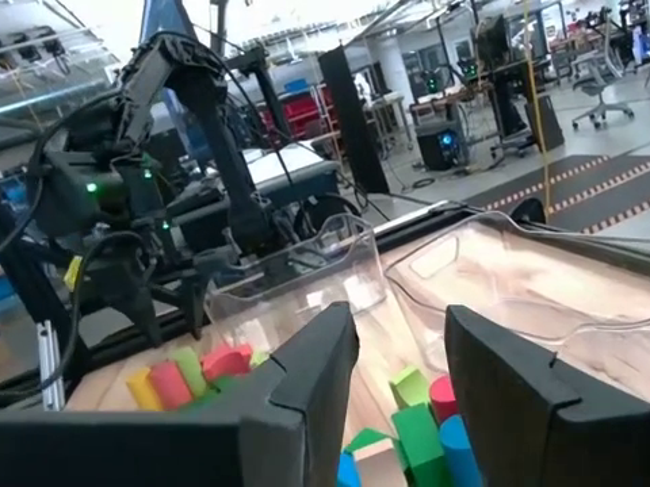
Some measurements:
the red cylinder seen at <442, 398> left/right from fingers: 48 mm right
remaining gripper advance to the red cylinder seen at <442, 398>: 155 mm
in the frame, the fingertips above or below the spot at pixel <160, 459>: above
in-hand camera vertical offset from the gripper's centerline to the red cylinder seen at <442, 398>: 154 mm down
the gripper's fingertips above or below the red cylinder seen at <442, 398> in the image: above
